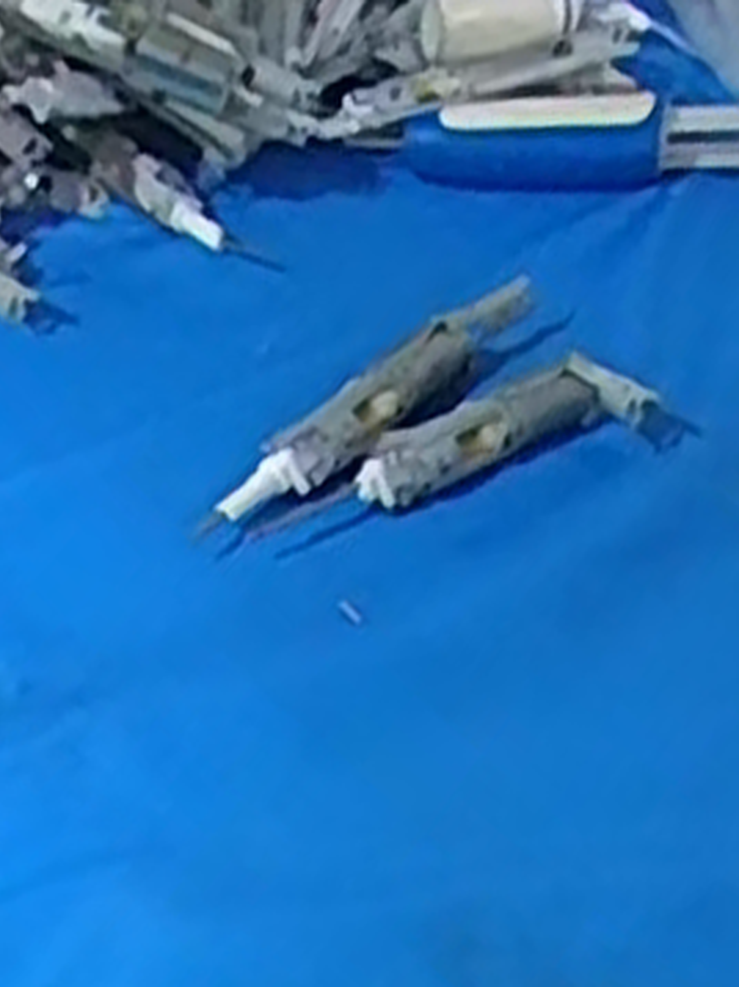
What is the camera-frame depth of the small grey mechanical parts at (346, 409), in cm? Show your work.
Opposite edges: (199, 535), (531, 292)
True size parallel to the image plane ≈ 12.8 cm
Size in the image = √((531 - 199)² + (535 - 292)²) = 411 px
Focal length ≈ 1800 px
Depth = focal length × true size / size in the image = 1800 × 12.8 / 411 = 56.1 cm
